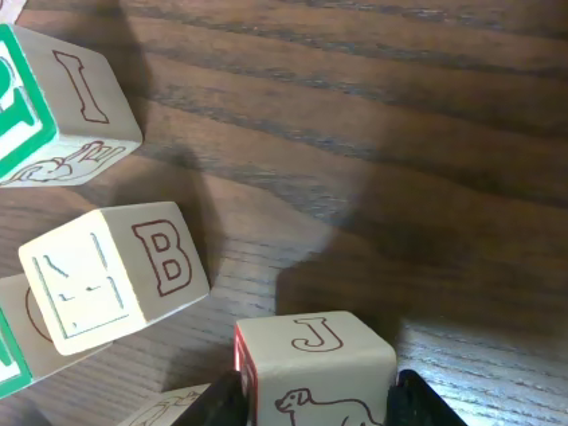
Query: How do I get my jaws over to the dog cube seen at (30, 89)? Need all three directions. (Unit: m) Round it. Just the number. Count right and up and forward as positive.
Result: [-0.07, +0.06, +0.04]
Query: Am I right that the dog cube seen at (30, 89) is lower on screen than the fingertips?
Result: no
